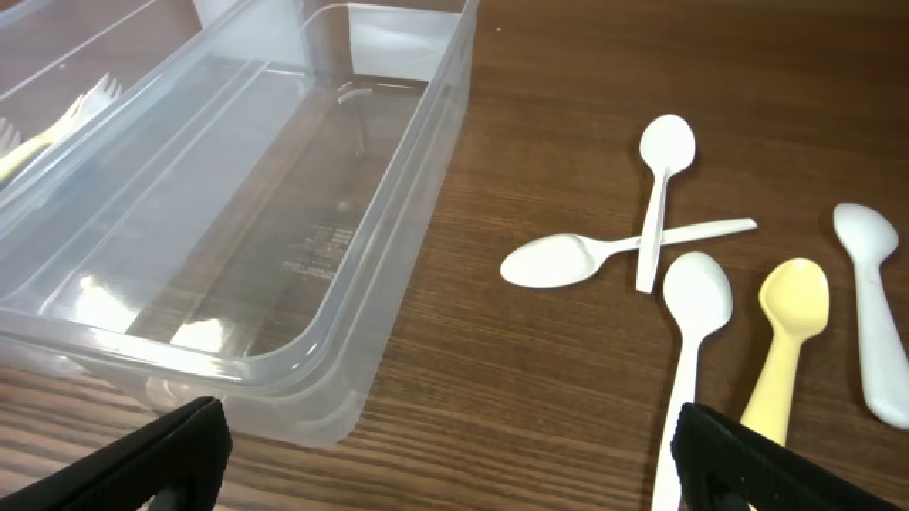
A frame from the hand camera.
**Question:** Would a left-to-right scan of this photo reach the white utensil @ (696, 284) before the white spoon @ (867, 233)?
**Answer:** Yes

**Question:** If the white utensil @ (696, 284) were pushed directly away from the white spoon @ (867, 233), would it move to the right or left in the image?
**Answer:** Left

